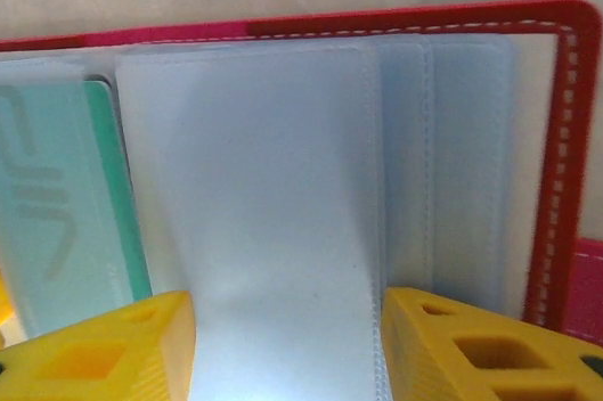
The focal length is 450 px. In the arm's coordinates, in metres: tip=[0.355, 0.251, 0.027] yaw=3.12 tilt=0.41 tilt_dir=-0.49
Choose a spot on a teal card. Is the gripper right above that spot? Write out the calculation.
Teal card: pixel (40, 145)
Where the gripper would land: (291, 308)
Gap right in the image ≈ -0.064 m
Gap up in the image ≈ 0.031 m
Image right, in the arm's axes = (cos(yaw), sin(yaw)) = (cos(3.12), sin(3.12)) = (-1.000, 0.022)
Image up, in the arm's axes = (-sin(yaw), cos(yaw)) = (-0.022, -1.000)
Move = gap right × image right + gap up × image up = -0.064 × (-1.000, 0.022) + 0.031 × (-0.022, -1.000) = (0.063, -0.032) m
Target = tip + move = (0.355, 0.251) + (0.063, -0.032) = (0.418, 0.219) m
Length of the move = √(0.063² + (-0.032)²) = 0.071 m
Lined up (within 0.02 m)? 0.071 ≥ 0.02, so no
